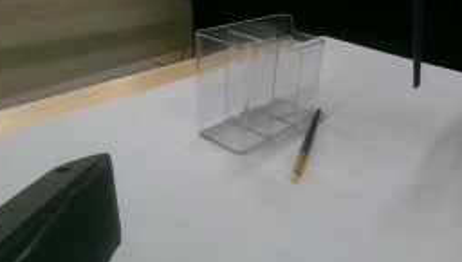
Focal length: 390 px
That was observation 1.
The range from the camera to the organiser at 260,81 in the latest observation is 33.8 cm.
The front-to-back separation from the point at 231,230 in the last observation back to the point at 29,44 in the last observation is 123.9 cm.
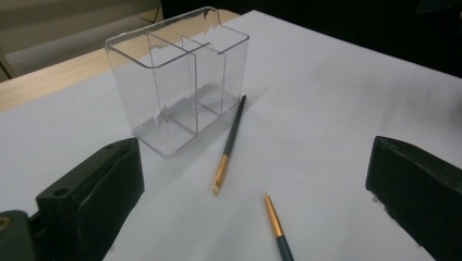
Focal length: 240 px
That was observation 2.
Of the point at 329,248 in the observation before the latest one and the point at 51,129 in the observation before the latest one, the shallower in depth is the point at 329,248 in the observation before the latest one.
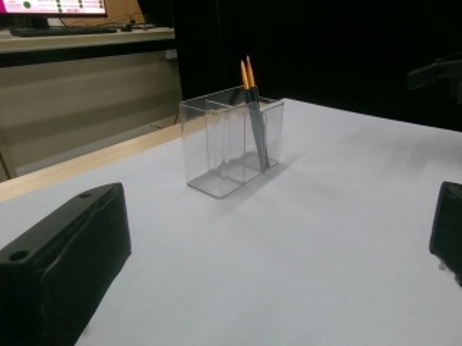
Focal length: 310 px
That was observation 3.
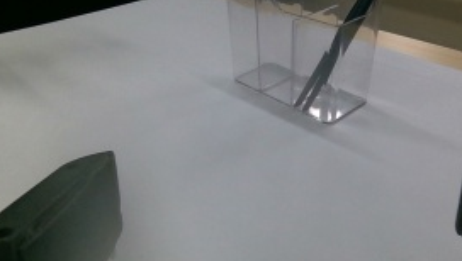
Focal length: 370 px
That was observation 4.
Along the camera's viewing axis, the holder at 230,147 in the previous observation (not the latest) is 33.6 cm out.
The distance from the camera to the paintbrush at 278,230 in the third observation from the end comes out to 18.3 cm.
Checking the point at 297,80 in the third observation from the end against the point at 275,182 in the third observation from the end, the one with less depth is the point at 275,182 in the third observation from the end.
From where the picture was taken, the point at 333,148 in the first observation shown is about 37.0 cm away.
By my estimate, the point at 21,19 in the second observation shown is 111.2 cm from the camera.
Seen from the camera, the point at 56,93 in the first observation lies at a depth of 164.1 cm.
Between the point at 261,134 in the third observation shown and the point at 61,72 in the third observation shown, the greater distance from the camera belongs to the point at 61,72 in the third observation shown.
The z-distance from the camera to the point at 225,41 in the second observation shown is 26.5 cm.
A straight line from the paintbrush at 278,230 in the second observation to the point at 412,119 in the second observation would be 25.3 cm long.
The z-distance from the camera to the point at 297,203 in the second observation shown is 20.7 cm.
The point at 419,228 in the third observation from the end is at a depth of 6.1 cm.
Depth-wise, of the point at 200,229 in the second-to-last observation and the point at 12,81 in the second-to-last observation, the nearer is the point at 200,229 in the second-to-last observation.
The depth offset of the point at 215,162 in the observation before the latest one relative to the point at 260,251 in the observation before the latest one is 7.0 cm.
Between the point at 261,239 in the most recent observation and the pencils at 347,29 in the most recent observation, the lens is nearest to the point at 261,239 in the most recent observation.
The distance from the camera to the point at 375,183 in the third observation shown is 37.9 cm.
